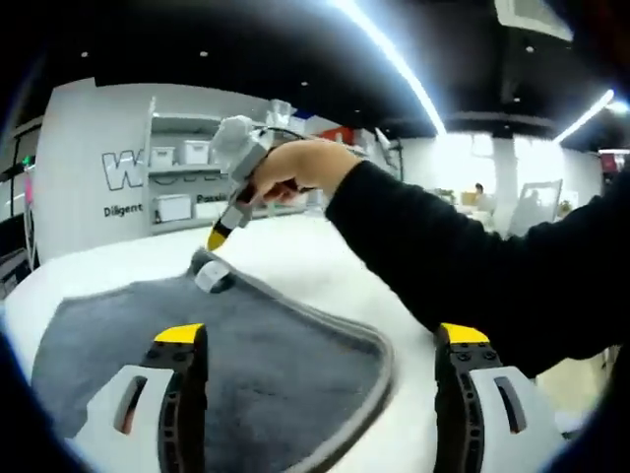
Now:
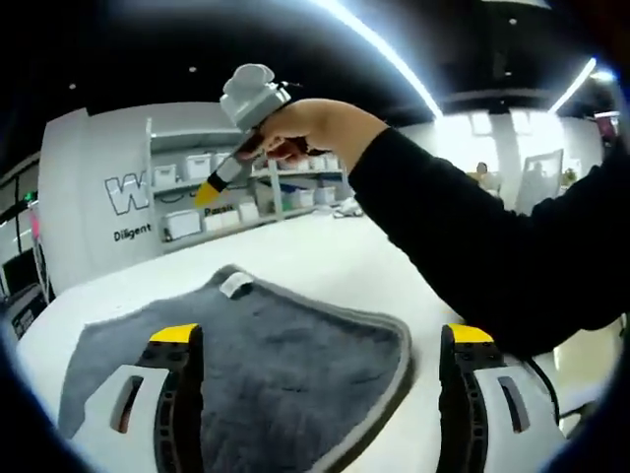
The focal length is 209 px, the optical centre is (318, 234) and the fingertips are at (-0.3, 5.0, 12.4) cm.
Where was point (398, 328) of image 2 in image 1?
[380, 341]
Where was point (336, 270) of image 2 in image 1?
[322, 274]
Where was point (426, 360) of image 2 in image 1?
[405, 378]
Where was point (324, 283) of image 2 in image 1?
[306, 283]
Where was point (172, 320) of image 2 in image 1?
[153, 306]
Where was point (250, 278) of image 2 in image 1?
[228, 270]
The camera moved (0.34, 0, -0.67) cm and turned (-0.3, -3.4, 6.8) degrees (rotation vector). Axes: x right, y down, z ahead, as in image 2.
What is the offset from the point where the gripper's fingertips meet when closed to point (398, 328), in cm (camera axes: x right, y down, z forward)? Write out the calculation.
Same point in image 1: (380, 341)
Lens distortion: too large to triangulate
Depth ≈ 15.7 cm
Right of the camera ≈ 6.8 cm
Down from the camera ≈ 8.1 cm
Offset = (right, down, depth) - fingertips = (6.8, 8.1, 15.7) - (-0.3, 5.0, 12.4) = (7.1, 3.1, 3.3) cm
Between the fingers? no
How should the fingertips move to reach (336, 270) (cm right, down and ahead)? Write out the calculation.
Same point in image 1: (322, 274)
Lens distortion: small
With the camera's turn undone = (322, 274) rotated by (0.3, 3.4, -6.8) degrees = (339, 272)
Parallax in x = 339 - 336 = 3 px, too small to triangulate
Depth ≈ 36.7 cm
Right of the camera = (x - centre x) * depth / focal length = (336 - 318) * 36.7 / 209 = 3.2 cm
Down from the camera = (y - centre y) * depth / focal length = (270 - 234) * 36.7 / 209 = 6.3 cm
Offset = (right, down, depth) - fingertips = (3.2, 6.3, 36.7) - (-0.3, 5.0, 12.4) = (3.5, 1.3, 24.3) cm
Between the fingers? no
